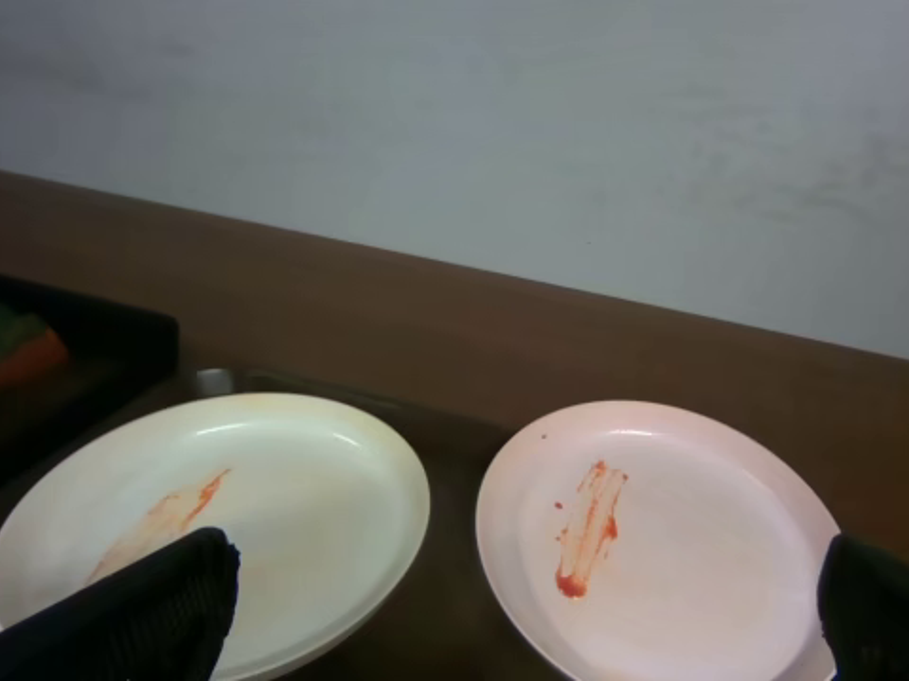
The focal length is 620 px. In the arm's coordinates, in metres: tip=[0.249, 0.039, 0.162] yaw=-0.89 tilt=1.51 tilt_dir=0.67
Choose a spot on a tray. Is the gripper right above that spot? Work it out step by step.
Tray: pixel (120, 339)
Spot straight below the gripper: below the picture
Offset right in the picture ≈ -0.260 m
Offset up in the picture ≈ 0.297 m
Picture right, in the arm's axes = (cos(yaw), sin(yaw)) = (cos(-0.89), sin(-0.89)) = (0.629, -0.777)
Picture up, in the arm's axes = (-sin(yaw), cos(yaw)) = (0.777, 0.629)
Move = offset right · picture right + offset up · picture up = -0.260 · (0.629, -0.777) + 0.297 · (0.777, 0.629) = (0.067, 0.389) m
Goal = tip + move = (0.249, 0.039) + (0.067, 0.389) = (0.316, 0.428) m
Length of the move = √(0.067² + 0.389²) = 0.395 m
Lined up (within 0.02 m)? 0.395 ≥ 0.02, so no
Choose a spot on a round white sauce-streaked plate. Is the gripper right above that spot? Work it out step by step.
Round white sauce-streaked plate: pixel (646, 513)
Spot straight below the gripper: below the picture
Offset right in the picture ≈ 0.086 m
Offset up in the picture ≈ 0.188 m
Picture right, in the arm's axes = (cos(yaw), sin(yaw)) = (cos(-0.89), sin(-0.89)) = (0.629, -0.777)
Picture up, in the arm's axes = (-sin(yaw), cos(yaw)) = (0.777, 0.629)
Move = offset right · picture right + offset up · picture up = 0.086 · (0.629, -0.777) + 0.188 · (0.777, 0.629) = (0.200, 0.051) m
Goal = tip + move = (0.249, 0.039) + (0.200, 0.051) = (0.449, 0.090) m
Length of the move = √(0.200² + 0.051²) = 0.206 m
Lined up (within 0.02 m)? 0.206 ≥ 0.02, so no
